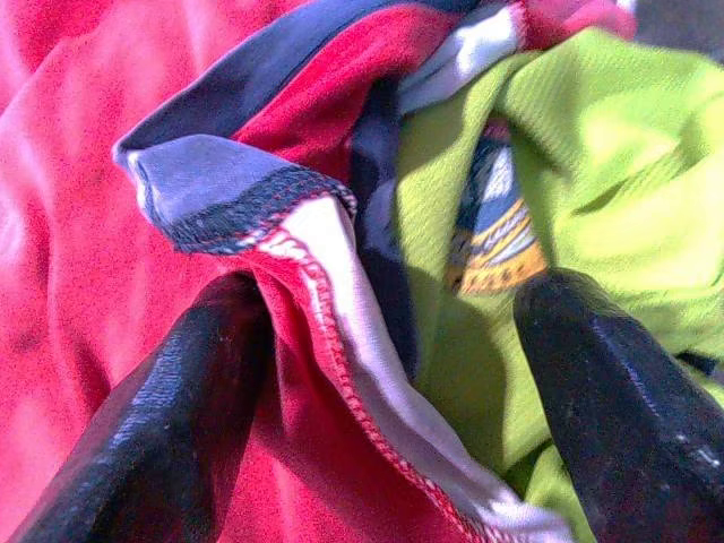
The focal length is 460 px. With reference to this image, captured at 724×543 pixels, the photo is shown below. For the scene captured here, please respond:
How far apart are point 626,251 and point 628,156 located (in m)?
0.02

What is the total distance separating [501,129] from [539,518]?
8.2 cm

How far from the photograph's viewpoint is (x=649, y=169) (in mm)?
108

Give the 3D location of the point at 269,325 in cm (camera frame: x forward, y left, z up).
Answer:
(8.3, 1.7, -0.9)

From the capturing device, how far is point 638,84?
11.1cm

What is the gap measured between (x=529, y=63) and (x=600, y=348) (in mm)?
69

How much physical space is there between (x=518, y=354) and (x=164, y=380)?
7.7 centimetres

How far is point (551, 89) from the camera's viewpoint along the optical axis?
10.4 centimetres

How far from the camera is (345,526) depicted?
93 millimetres

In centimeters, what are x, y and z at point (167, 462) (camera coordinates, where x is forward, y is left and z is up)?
(5.6, 2.4, -2.3)

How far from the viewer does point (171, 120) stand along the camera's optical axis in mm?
93

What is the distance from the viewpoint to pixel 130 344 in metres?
0.10

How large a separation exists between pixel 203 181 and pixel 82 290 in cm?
4.5

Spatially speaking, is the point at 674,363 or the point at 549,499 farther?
the point at 549,499

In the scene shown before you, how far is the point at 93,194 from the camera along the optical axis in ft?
0.35

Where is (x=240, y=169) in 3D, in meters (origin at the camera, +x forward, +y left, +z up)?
(0.079, 0.022, 0.018)

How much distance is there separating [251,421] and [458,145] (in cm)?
7.0

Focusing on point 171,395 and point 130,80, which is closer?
point 171,395

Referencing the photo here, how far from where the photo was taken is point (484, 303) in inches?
4.22

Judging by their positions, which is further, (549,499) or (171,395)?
(549,499)

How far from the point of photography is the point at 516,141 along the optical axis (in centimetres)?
10.8
